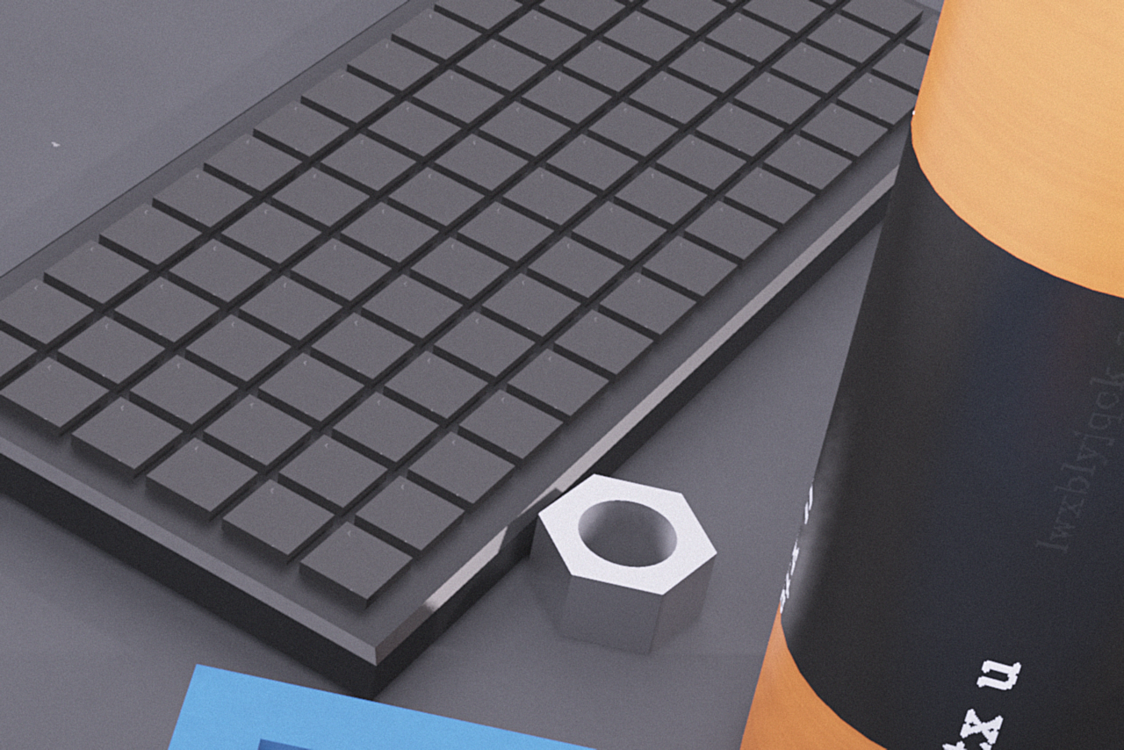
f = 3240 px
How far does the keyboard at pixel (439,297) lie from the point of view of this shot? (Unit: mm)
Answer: It's about 711mm away.
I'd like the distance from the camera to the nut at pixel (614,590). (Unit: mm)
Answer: Around 647mm.
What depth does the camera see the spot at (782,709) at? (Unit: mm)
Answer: About 609mm from the camera.
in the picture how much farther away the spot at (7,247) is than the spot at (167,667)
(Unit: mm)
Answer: It's 96mm deeper.
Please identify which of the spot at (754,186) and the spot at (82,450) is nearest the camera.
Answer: The spot at (82,450).
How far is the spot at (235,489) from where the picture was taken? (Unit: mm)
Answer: Close to 650mm.
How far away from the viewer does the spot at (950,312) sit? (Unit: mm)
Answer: Roughly 537mm.
